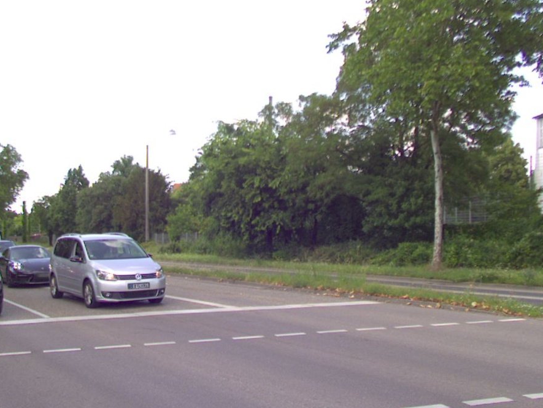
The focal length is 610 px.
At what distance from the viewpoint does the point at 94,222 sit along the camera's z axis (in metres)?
72.1

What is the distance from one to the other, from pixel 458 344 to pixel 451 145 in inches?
982

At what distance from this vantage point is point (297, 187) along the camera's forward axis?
33981mm

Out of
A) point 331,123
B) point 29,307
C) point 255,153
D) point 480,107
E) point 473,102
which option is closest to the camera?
point 29,307

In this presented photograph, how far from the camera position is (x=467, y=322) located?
10.8 m

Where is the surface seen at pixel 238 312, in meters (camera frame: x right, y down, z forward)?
(-0.66, 2.08, 11.98)

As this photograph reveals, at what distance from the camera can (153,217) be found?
66.0 metres

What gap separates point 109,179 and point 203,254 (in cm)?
3519

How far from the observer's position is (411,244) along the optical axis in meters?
30.3

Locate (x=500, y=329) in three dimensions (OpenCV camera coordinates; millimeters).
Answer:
(3528, 1914, 9985)

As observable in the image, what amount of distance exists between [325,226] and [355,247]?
4.23 meters

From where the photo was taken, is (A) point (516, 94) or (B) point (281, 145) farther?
(B) point (281, 145)

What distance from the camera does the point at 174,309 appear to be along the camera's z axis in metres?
12.8

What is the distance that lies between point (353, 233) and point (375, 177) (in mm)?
3949

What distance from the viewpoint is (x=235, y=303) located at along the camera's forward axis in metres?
13.8

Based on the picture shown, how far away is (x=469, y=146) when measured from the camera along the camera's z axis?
1259 inches

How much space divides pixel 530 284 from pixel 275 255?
57.7 feet

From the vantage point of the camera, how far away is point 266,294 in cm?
1601

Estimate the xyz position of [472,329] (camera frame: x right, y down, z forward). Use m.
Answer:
(3.13, 1.93, 10.02)

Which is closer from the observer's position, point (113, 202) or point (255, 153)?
point (255, 153)

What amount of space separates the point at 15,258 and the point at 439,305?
14116 mm

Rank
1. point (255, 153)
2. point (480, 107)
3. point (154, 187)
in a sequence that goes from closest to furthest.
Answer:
point (480, 107) < point (255, 153) < point (154, 187)

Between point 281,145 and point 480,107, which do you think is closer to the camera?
point 480,107
